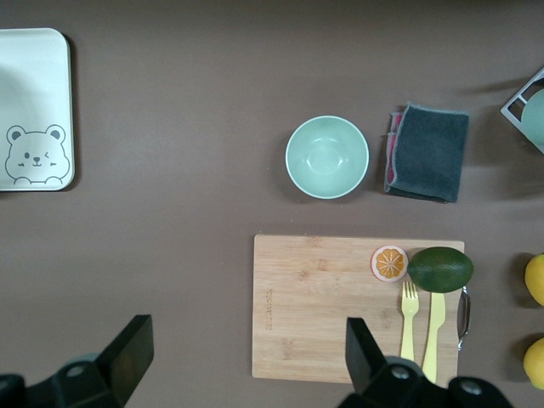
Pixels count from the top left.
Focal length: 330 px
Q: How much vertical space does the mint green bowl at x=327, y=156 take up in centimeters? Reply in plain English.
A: It stands 4.7 cm high.
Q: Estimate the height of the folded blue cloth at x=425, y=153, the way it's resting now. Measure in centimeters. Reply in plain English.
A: It's 3.9 cm tall.
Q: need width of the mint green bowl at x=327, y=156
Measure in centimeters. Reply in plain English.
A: Close to 12.0 cm.
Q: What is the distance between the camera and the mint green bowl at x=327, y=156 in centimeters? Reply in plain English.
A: About 51.2 cm from the camera.
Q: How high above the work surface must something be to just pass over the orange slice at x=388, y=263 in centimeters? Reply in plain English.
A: Its top is 1.8 cm up.
